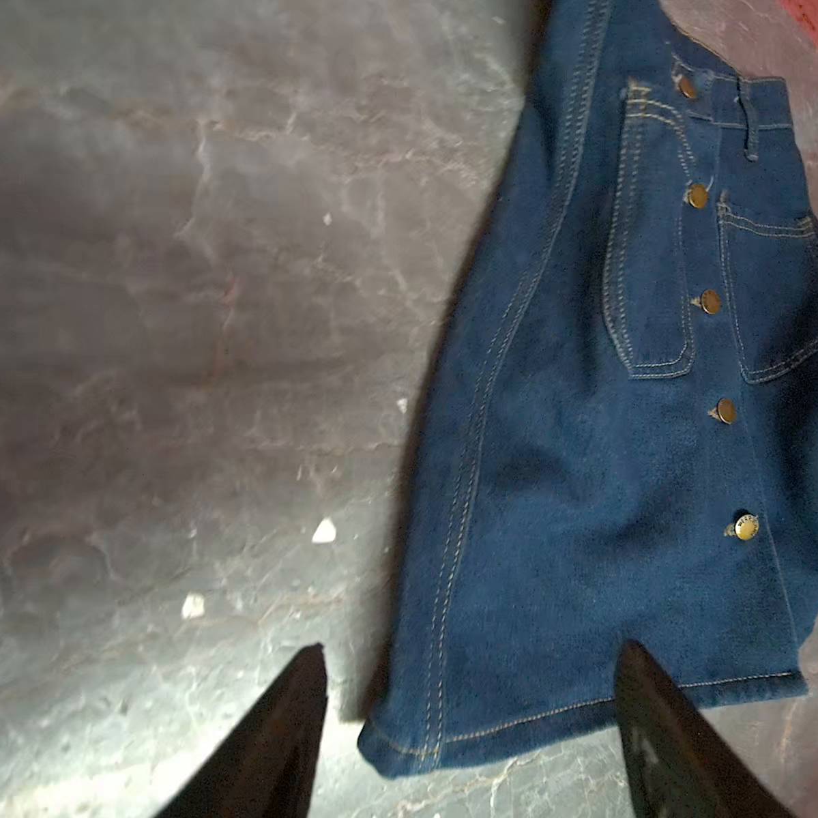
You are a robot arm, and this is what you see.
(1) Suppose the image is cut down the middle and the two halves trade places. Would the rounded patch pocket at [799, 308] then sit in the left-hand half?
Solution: yes
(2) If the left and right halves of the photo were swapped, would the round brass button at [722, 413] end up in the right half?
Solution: no
